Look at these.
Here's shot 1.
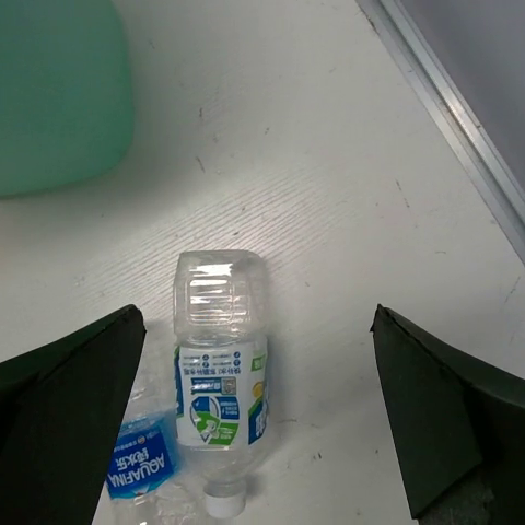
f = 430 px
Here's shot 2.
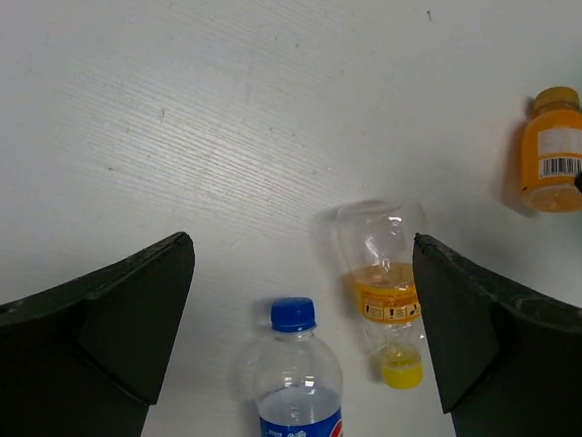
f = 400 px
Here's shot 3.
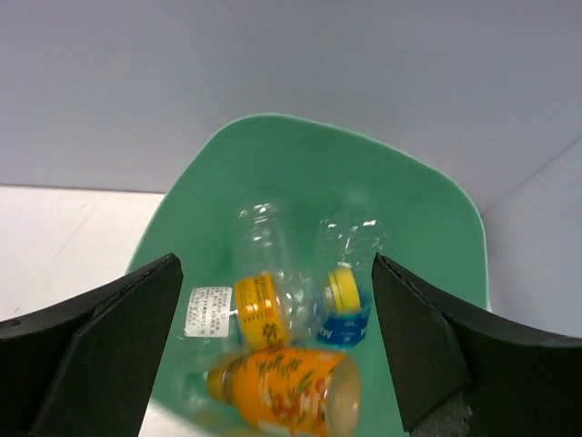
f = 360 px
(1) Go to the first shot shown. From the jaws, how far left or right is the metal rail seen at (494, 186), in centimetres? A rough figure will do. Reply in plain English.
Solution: The TCP must translate sideways to align with the metal rail seen at (494, 186), by 19 cm to the right.
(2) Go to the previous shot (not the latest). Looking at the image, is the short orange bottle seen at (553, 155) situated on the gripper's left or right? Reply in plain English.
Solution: To bring the tool in line with the short orange bottle seen at (553, 155), nudge it right.
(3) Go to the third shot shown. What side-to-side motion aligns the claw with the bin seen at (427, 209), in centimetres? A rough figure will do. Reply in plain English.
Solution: The lateral offset of the bin seen at (427, 209) from the gripper fingertips is 11 cm to the right.
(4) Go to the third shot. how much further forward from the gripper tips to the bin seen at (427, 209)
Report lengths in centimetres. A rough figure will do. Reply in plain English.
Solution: Depth-wise, along the approach, the bin seen at (427, 209) lies in front of the fingers by 11 cm.
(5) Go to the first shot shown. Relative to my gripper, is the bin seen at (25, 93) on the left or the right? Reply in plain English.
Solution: With respect to the fingers, the bin seen at (25, 93) is located on the left.
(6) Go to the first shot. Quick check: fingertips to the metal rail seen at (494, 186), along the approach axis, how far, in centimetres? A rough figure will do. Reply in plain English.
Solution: For the fingertips to be even with the metal rail seen at (494, 186), the arm must advance 20 cm.
